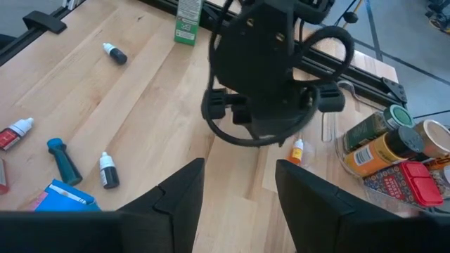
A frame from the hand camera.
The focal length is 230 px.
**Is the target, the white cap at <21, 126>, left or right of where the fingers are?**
Left

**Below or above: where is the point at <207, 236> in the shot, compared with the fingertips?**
Below

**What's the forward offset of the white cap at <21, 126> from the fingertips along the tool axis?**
About 17.1 centimetres

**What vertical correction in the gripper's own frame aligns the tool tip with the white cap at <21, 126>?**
4.4 centimetres down

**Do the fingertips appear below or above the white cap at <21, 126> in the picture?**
Below

